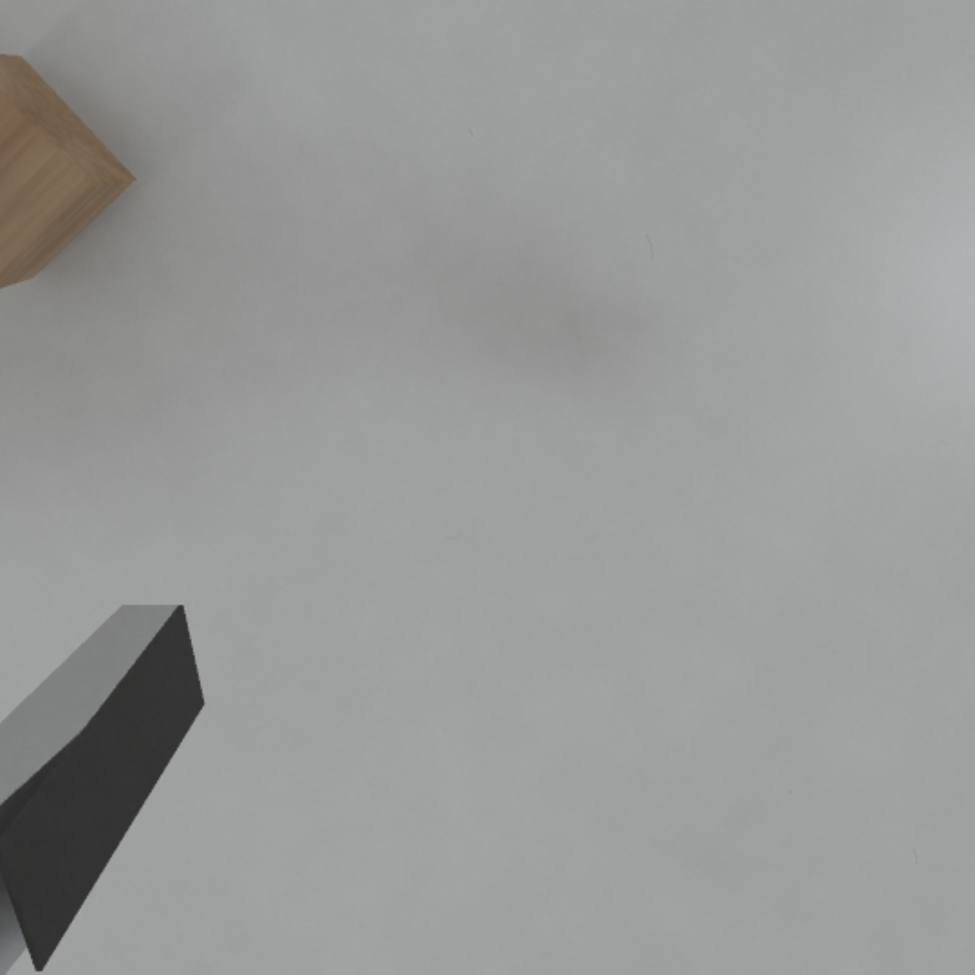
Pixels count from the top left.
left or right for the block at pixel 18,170 left
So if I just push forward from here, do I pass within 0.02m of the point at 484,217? no
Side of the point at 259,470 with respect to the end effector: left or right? left
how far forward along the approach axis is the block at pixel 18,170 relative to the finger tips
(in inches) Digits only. 3.0
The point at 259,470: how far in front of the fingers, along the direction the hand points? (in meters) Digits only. 0.091
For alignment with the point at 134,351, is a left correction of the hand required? yes
